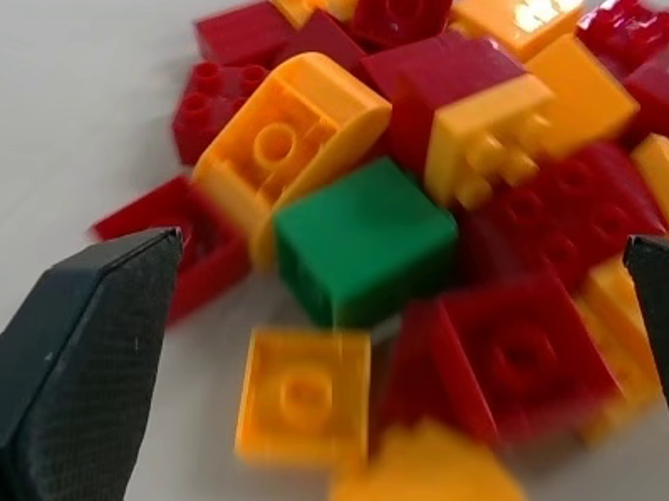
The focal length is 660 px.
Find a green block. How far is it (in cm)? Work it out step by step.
Location: (363, 238)
Opposite edges: (289, 285), (444, 208)
Size in pixels = sqrt((444 - 289)^2 + (285 - 208)^2) = 173 px
Physical size ≈ 4.5 cm
Distance from the camera = focal length * physical size / size in pixels = 660 * 4.5 / 173 = 17.2 cm
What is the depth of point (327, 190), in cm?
17.1
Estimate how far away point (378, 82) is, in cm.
17.9
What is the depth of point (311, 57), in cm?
18.0
